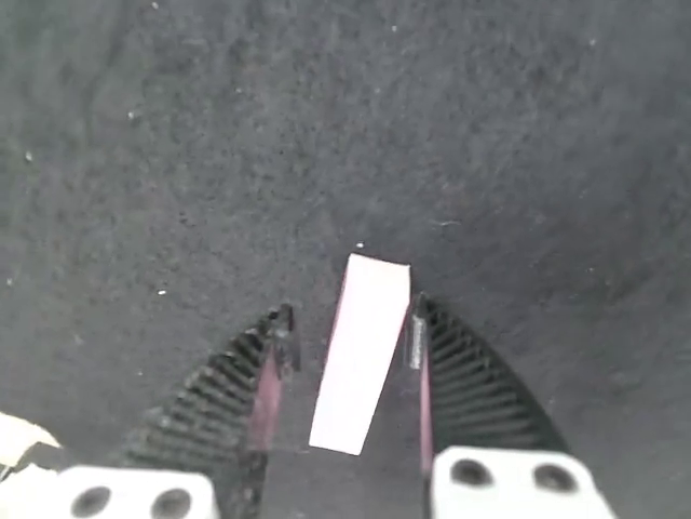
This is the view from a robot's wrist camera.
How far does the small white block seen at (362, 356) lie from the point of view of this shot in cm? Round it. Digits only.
13
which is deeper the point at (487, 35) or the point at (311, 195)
point at (311, 195)
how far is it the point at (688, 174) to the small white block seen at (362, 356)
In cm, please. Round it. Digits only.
9
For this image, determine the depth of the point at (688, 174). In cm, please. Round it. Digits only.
11
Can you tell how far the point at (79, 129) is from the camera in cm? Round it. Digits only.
12
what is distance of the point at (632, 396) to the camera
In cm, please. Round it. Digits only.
14
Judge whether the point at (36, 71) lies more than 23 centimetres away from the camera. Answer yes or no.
No.
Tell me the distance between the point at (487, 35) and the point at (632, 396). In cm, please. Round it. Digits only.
11
